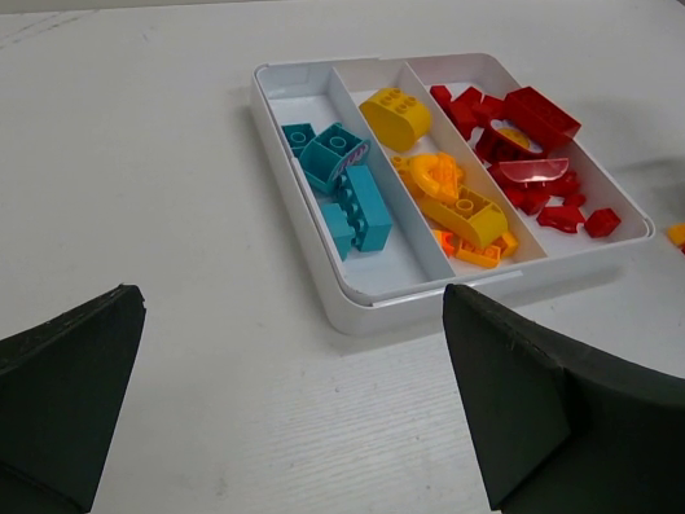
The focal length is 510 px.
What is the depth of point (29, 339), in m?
0.101
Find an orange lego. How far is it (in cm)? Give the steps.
Position in the image: (399, 119)
Edges: (375, 95), (417, 140)
Apparent size = √((417 - 375)² + (140 - 95)²) = 62 px
Actual size ≈ 5.7 cm
Distance from the camera = focal length × actual size / apparent size = 510 × 5.7 / 62 = 46.9 cm
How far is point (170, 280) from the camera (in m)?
0.367
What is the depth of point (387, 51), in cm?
58.8
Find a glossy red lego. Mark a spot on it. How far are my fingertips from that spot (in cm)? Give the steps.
Where the fingertips would meet: pixel (289, 295), depth ≈ 14.9 cm
Glossy red lego: pixel (604, 220), depth ≈ 42.3 cm
Forward = object depth - fingertip depth = 42.3 - 14.9 = 27.4 cm
Right of the fingertips ≈ 25.4 cm
Down from the fingertips ≈ -3.3 cm
Distance = √(forward² + right² + down²) = √(27.4² + 25.4² + (-3.3)²) = 37.5 cm
